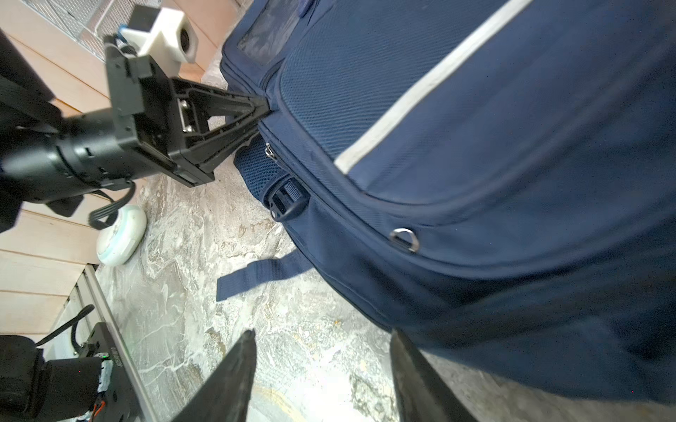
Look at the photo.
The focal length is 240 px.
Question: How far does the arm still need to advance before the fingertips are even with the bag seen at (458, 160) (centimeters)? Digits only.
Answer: 3

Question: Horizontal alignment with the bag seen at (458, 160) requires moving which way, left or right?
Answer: right

